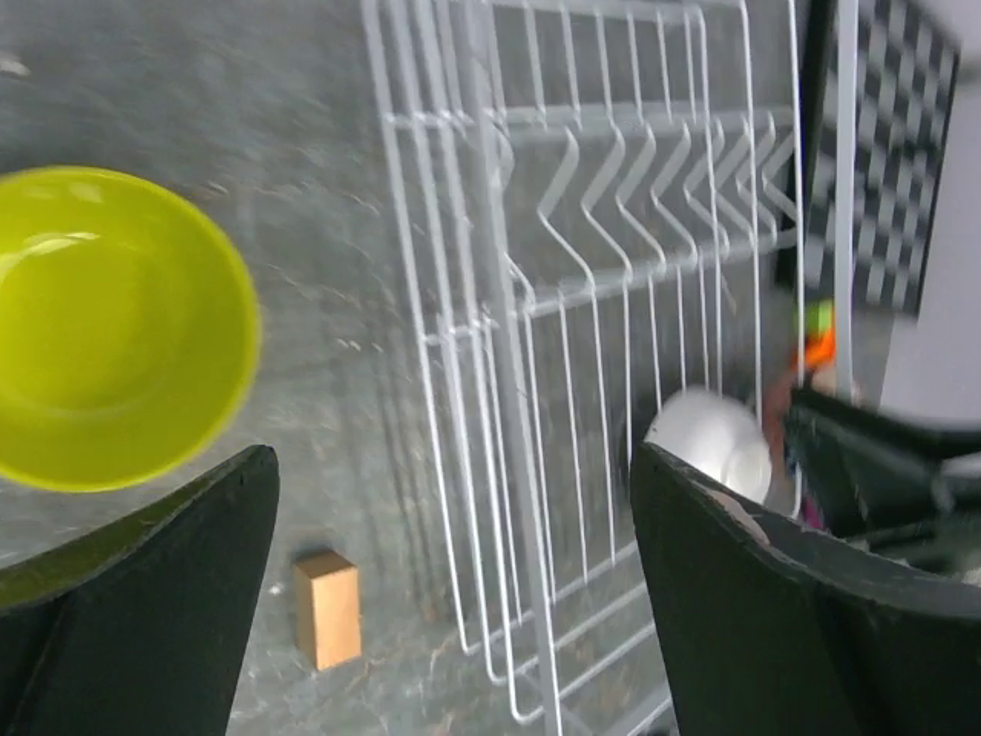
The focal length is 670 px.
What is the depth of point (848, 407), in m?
0.414
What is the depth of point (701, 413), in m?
0.461
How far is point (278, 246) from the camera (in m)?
0.317
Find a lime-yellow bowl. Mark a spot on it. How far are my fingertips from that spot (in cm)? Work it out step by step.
Where the fingertips would meet: pixel (450, 453), depth ≈ 14.9 cm
Lime-yellow bowl: pixel (77, 322), depth ≈ 26.3 cm
Ahead = object depth − fingertip depth = 26.3 − 14.9 = 11.4 cm
Right of the fingertips ≈ -15.0 cm
Down from the fingertips ≈ -3.8 cm
Straight-line distance = √(ahead² + right² + down²) = √(11.4² + (-15.0)² + (-3.8)²) = 19.2 cm
